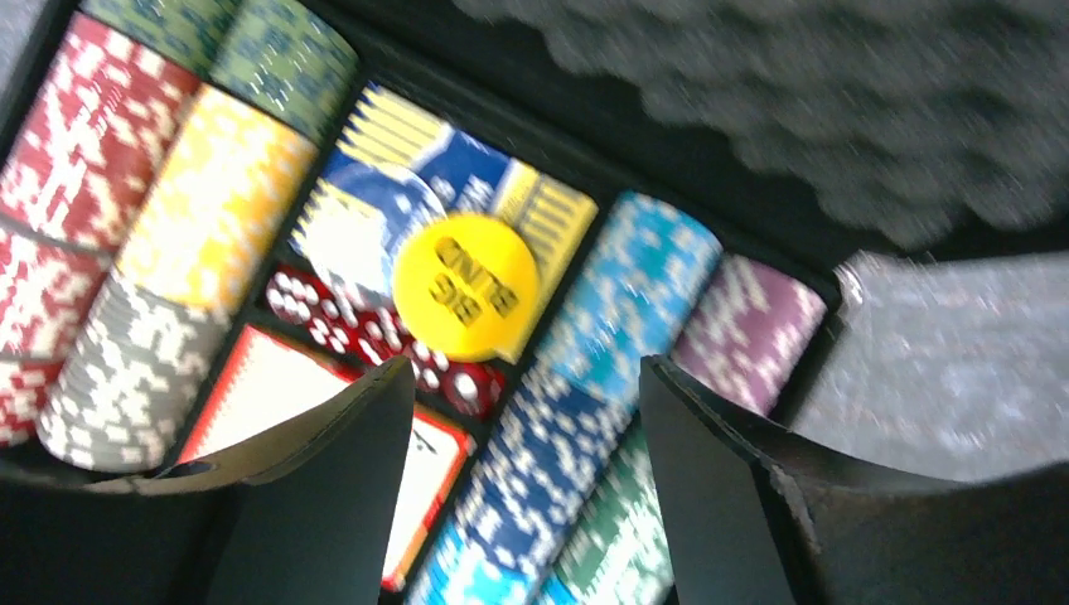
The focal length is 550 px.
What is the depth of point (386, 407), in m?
0.12
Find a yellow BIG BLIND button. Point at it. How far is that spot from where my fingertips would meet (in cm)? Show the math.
Where the fingertips would meet: at (527, 367), depth ≈ 14.9 cm
Yellow BIG BLIND button: at (465, 270), depth ≈ 18.7 cm
Forward = object depth − fingertip depth = 18.7 − 14.9 = 3.8 cm
Right of the fingertips ≈ -2.2 cm
Down from the fingertips ≈ -2.9 cm
Distance = √(forward² + right² + down²) = √(3.8² + (-2.2)² + (-2.9)²) = 5.3 cm
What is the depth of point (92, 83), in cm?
16.8
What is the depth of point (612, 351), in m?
0.18
